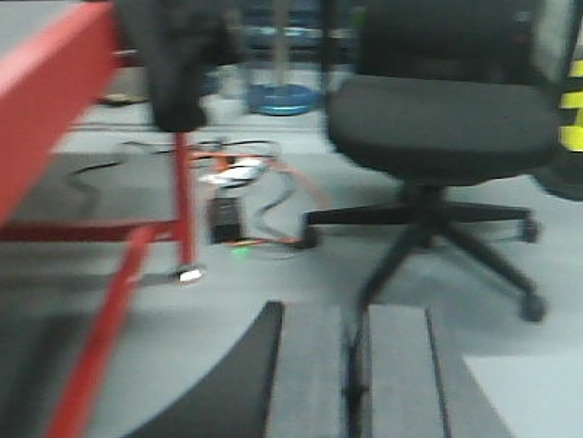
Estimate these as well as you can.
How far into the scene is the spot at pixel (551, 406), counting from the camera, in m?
1.34 m
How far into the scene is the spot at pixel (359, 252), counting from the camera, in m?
1.84 m
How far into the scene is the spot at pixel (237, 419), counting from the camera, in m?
0.09 m
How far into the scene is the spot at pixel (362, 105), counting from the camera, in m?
1.50 m
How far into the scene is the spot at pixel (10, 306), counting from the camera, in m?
1.64 m
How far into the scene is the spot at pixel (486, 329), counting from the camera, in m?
1.56 m
